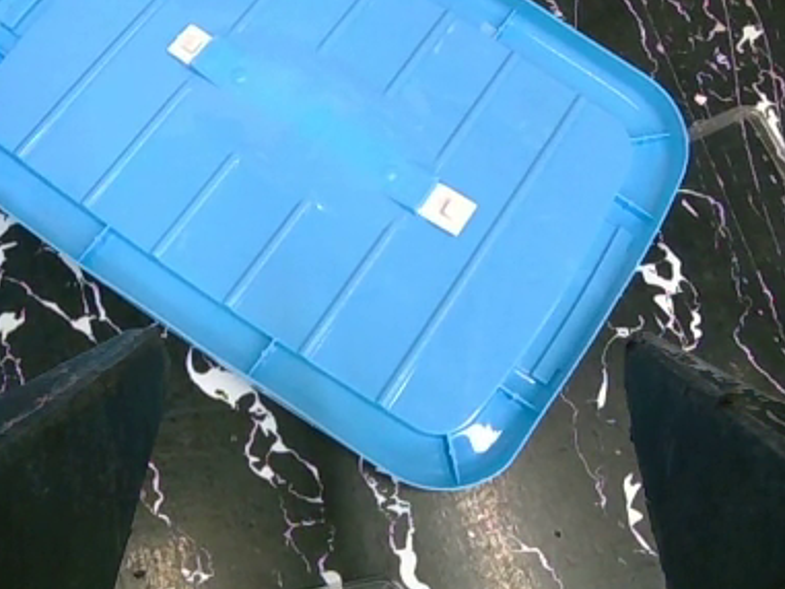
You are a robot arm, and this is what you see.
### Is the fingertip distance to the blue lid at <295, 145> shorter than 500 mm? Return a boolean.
True

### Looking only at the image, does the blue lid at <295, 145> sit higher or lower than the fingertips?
Higher

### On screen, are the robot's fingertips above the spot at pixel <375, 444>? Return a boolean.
True

